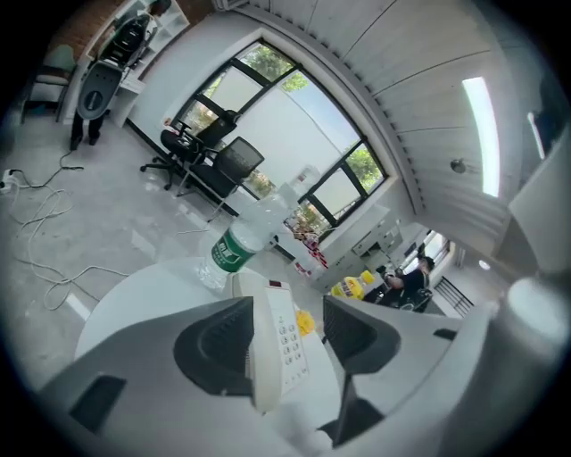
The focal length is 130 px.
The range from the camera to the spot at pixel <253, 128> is 1.849 m.
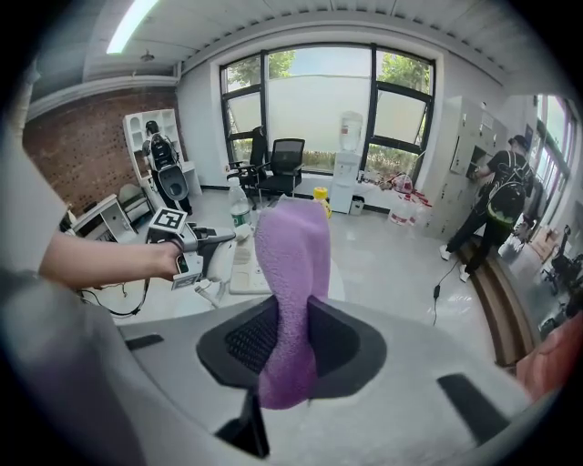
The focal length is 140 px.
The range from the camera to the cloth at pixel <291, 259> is 0.096 m.
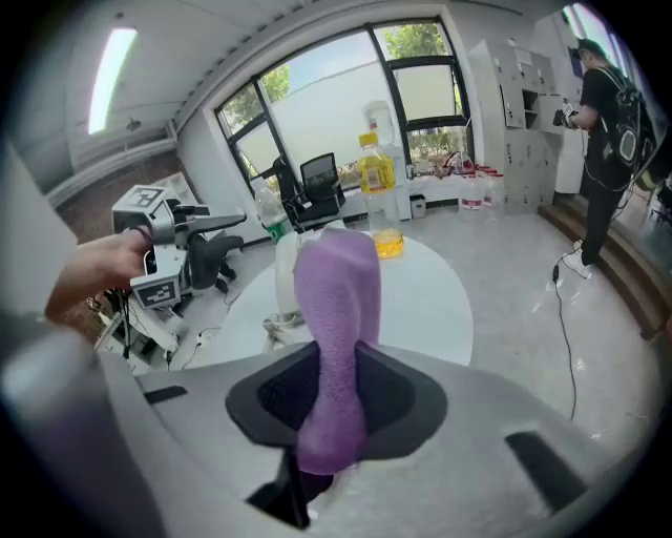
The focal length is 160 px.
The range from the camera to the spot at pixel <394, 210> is 0.293 m.
